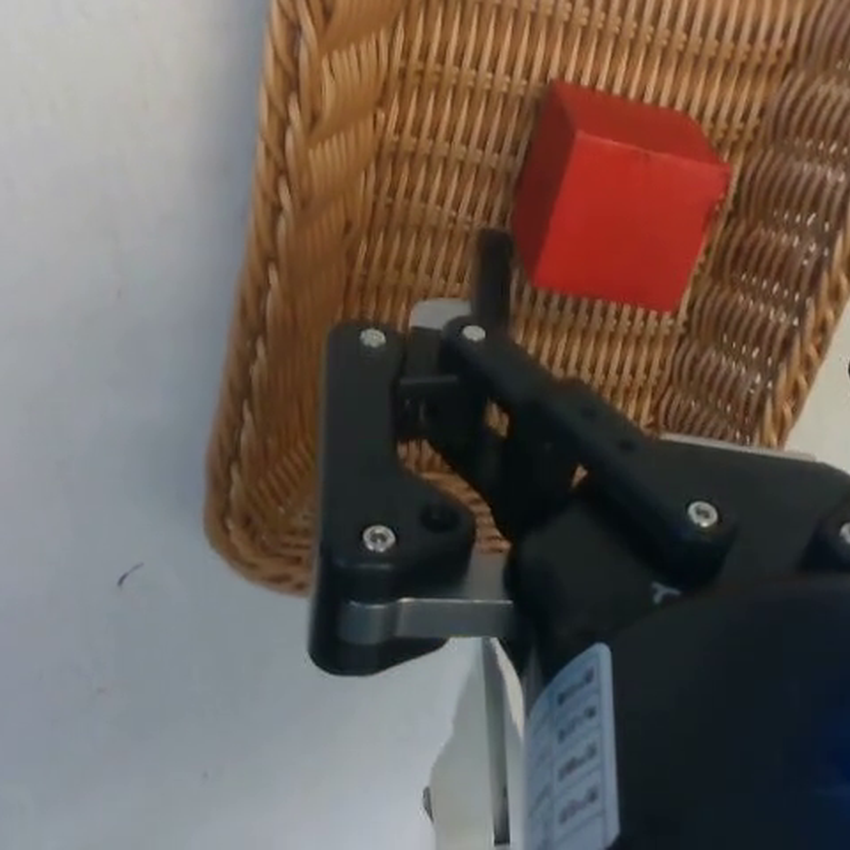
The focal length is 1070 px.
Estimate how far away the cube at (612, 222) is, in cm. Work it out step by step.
True size ≈ 6.3 cm
Edge pixels: (593, 297), (644, 106)
Apparent size = √((644 − 593)² + (297 − 106)²) = 198 px
Depth = focal length × true size ÷ apparent size = 1070 × 6.3 ÷ 198 = 34.0 cm
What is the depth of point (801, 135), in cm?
35.2
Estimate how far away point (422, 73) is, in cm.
34.1
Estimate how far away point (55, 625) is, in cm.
45.8
